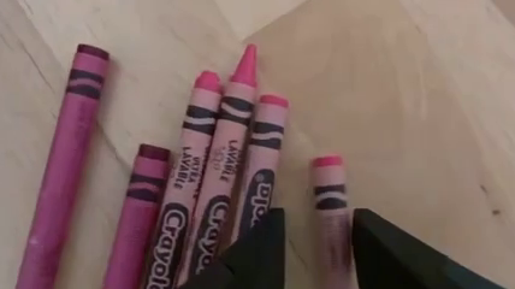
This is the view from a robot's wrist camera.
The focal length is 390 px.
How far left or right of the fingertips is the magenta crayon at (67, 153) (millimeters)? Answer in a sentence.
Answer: The lateral shift required before the jaws line up with the magenta crayon at (67, 153) is 66 mm left.
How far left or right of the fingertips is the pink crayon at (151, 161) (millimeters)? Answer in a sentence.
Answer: The lateral shift required before the jaws line up with the pink crayon at (151, 161) is 45 mm left.
